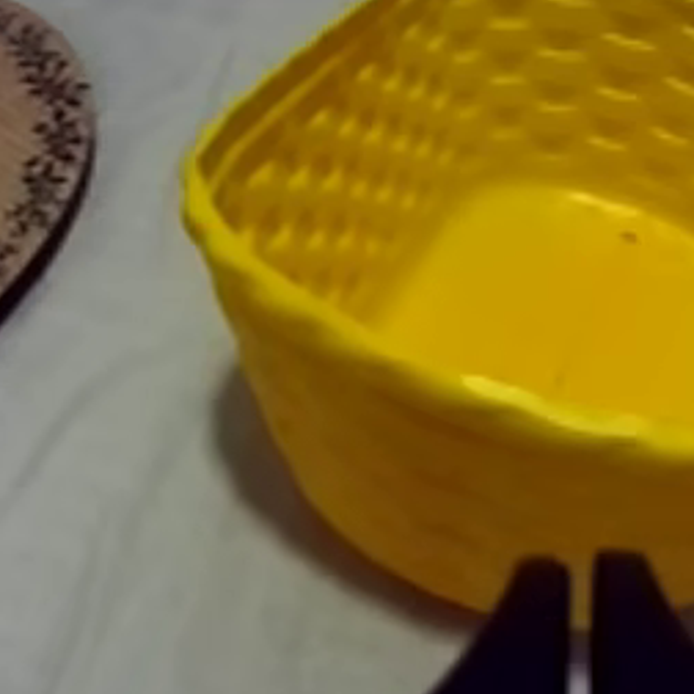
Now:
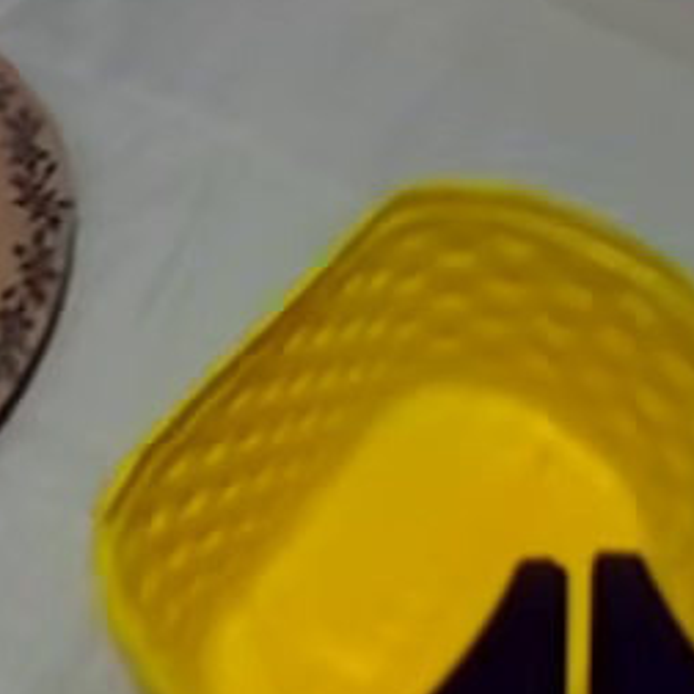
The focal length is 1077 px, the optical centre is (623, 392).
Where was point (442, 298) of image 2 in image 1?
[499, 74]
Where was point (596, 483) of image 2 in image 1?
[687, 257]
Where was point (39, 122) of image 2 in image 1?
[44, 33]
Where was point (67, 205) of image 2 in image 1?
[85, 88]
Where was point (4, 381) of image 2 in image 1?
[37, 231]
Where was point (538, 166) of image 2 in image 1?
hidden
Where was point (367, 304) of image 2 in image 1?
[430, 65]
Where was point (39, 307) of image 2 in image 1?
[69, 166]
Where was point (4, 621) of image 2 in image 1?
[57, 459]
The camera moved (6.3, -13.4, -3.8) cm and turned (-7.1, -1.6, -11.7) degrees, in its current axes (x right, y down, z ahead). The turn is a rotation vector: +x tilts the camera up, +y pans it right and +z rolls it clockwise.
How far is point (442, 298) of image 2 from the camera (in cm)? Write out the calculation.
In image 1: (499, 74)
Lens distortion: too large to triangulate
Depth ~ 40.4 cm
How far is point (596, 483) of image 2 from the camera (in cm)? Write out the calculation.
In image 1: (687, 257)
Lens distortion: small
Corrected for the turn = (687, 257) rotated by (7.1, 1.6, 11.7) degrees = (759, 139)
Disparity in y = 139 - 483 = -344 px
Pixels from centre = 139 - 392 = -253 px
Depth = (focal length * move down - pixels from centre * move ahead) / disparity = (1077 * (-13.4) - (-253) * (-3.8)) / (-344) = (-14431.8 - 961.4) / (-344) = -15393.2 / (-344) = 44.7 cm
